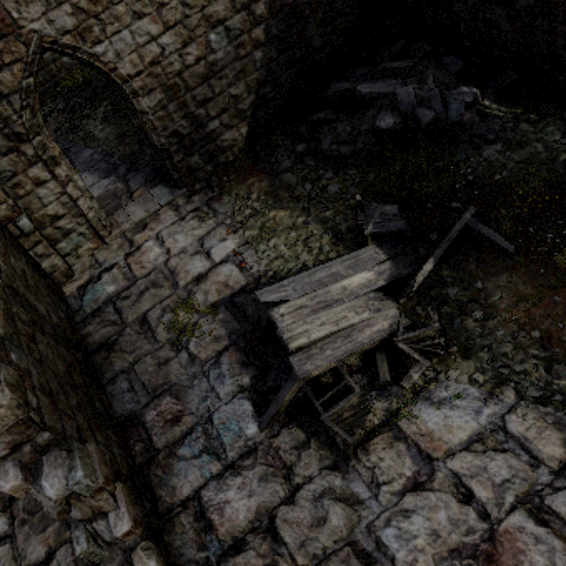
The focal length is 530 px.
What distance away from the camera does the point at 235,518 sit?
7.14 meters

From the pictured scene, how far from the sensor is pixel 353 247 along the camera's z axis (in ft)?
29.8

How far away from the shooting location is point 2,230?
8.95m

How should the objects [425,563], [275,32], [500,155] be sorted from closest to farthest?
1. [425,563]
2. [500,155]
3. [275,32]

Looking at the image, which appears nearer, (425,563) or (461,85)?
(425,563)

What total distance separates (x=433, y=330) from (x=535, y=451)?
5.69 feet

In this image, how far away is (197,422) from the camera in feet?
26.7

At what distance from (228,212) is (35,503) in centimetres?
593

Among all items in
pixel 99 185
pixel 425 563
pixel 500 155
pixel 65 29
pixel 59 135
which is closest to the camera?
pixel 425 563

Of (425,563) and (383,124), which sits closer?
(425,563)

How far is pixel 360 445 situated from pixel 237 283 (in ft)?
11.7

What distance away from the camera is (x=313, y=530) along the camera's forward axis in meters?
6.79

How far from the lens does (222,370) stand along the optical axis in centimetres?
853

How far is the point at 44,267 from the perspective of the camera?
10.2 m

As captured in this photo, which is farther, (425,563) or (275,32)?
(275,32)

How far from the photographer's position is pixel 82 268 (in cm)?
1081

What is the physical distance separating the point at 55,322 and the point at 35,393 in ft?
9.19

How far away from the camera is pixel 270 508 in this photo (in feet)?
23.3

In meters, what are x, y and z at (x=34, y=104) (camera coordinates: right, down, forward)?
(-4.33, -3.12, 8.71)

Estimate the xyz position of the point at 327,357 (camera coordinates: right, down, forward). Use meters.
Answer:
(0.56, 0.94, 7.24)

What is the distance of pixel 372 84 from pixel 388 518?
7.47m

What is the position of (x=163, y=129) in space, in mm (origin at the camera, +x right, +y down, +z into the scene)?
(-2394, -3109, 10248)

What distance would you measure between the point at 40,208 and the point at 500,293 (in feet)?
26.5
